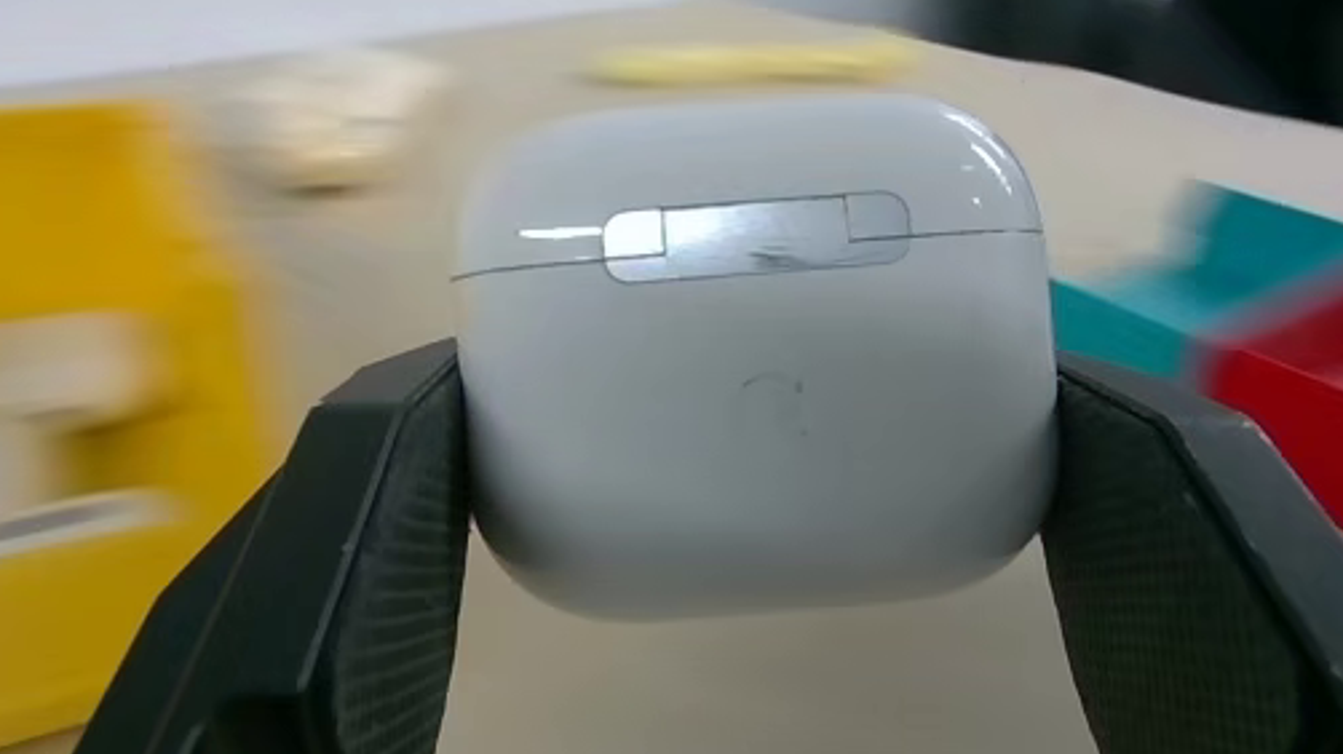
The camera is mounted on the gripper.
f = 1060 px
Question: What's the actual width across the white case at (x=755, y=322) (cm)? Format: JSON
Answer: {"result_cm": 5.0}

